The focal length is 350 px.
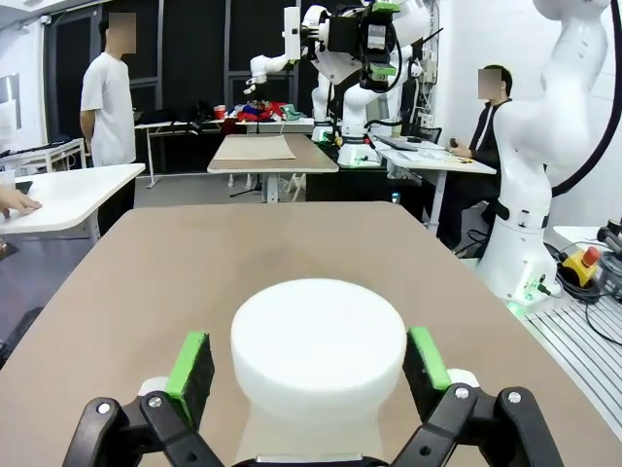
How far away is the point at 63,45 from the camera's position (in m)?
3.606

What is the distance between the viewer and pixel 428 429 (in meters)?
0.088

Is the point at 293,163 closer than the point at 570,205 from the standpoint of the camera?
Yes

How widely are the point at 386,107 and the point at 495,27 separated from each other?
1.747 m

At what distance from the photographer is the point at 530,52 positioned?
94.89 inches

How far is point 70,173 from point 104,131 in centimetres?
89.2

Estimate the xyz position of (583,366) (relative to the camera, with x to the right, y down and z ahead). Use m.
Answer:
(0.477, 0.221, 0.451)

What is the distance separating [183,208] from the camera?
0.699m

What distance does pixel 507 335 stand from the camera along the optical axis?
13.54 inches

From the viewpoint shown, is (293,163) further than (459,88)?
No

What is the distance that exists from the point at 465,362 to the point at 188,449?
30.4 cm

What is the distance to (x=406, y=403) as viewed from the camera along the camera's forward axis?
10.53 inches

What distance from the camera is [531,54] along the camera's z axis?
2401 mm

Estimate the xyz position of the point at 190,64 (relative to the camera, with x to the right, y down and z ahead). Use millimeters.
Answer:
(-1494, -2192, 3861)

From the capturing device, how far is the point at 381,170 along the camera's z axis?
1.723 metres

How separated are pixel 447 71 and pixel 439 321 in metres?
4.306
